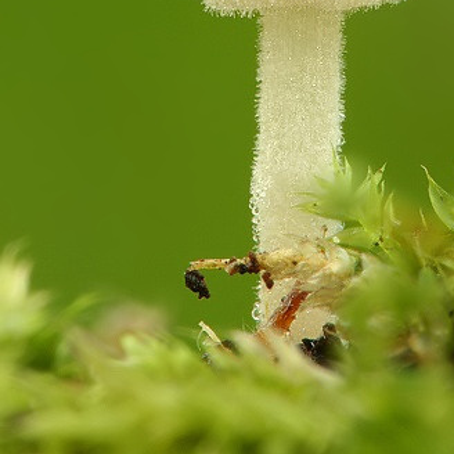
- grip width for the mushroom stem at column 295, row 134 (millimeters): 3
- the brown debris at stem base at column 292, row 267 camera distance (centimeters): 5
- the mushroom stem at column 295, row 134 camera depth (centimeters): 6
